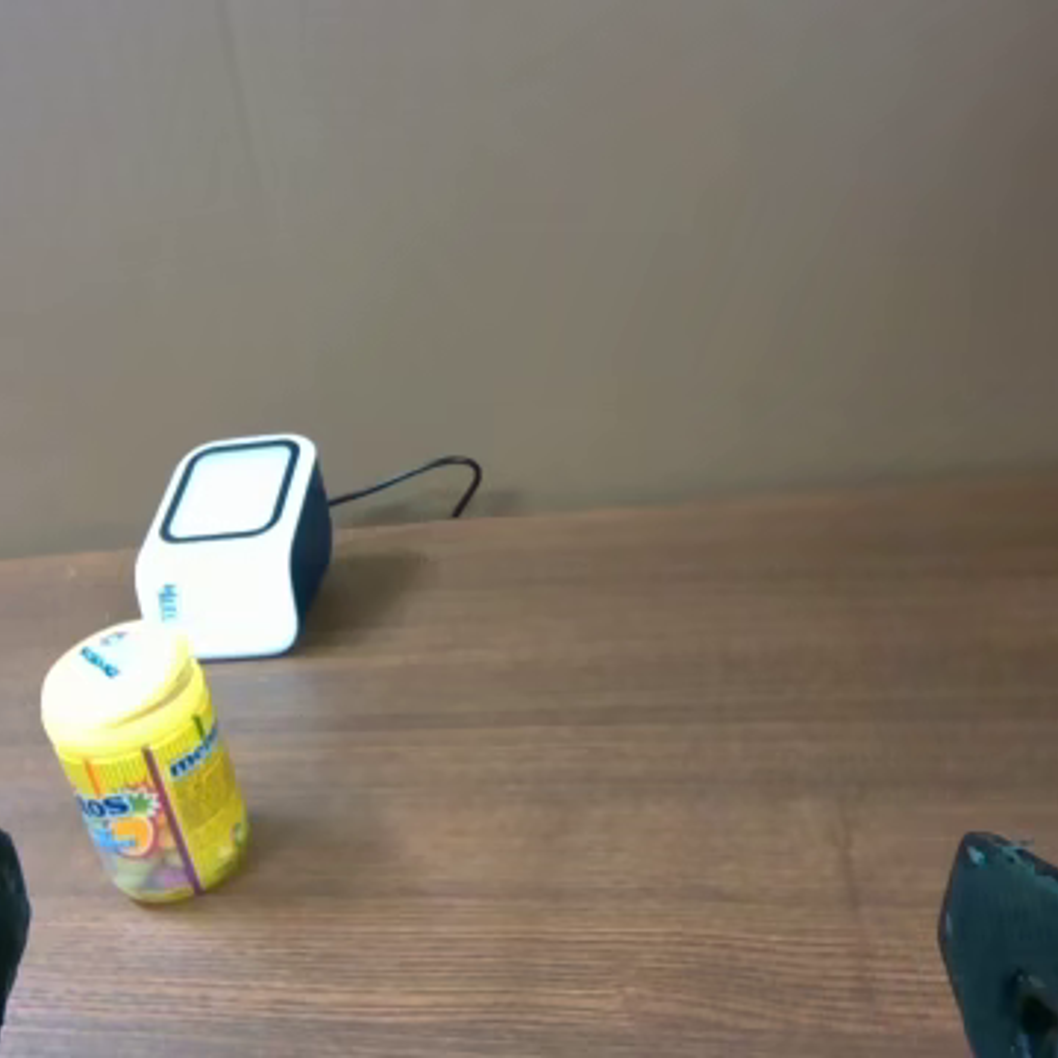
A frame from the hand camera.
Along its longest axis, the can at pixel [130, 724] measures 102 millimetres.
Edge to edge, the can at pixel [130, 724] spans 52 millimetres.
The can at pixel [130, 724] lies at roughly 326 millimetres from the camera.
